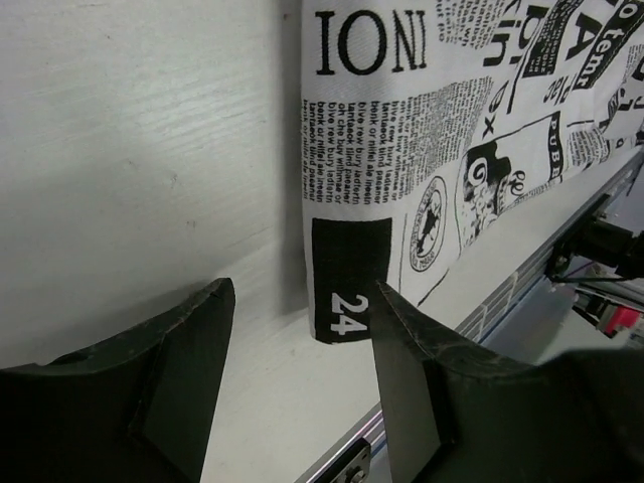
> Find the depth of the spot at pixel <622, 59>. Write numbers in words.
thirty-four centimetres
> Is the trousers @ <422, 152> nearer than 9 centimetres to the camera or not? Reply YES or NO.
NO
> How big is the depth gap between the spot at pixel <503, 119> and the spot at pixel <322, 331>? Write numbers in words.
five centimetres
> Compute the depth of the spot at pixel <73, 141> in camera coordinates. Write numbers in words.
ten centimetres
> Work out how far the spot at pixel <148, 122> is from the camera's viewpoint. Write numbers in words.
eleven centimetres
